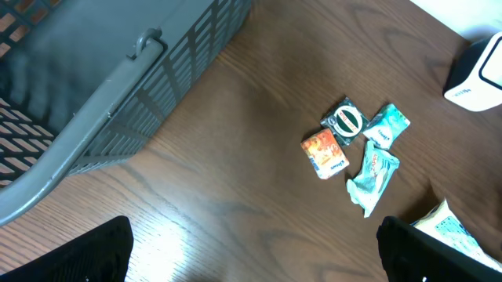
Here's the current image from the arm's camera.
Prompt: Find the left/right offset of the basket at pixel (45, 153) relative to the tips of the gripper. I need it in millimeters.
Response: left 116 mm

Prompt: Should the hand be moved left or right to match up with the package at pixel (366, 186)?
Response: right

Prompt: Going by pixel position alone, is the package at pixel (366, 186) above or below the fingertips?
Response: above

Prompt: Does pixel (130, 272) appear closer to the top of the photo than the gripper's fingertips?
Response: no

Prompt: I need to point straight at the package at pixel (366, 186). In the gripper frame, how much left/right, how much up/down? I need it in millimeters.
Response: right 198 mm and down 193 mm

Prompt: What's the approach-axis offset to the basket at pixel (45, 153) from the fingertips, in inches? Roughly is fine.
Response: 2 in

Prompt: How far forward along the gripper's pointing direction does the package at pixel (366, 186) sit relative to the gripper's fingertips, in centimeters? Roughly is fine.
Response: 29 cm

